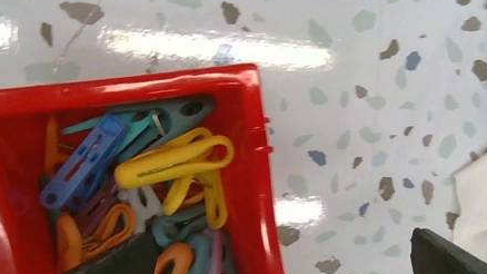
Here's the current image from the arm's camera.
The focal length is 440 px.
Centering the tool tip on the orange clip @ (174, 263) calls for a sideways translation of 6.0cm to the left.
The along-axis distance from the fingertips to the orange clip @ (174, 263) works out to 3.0cm.
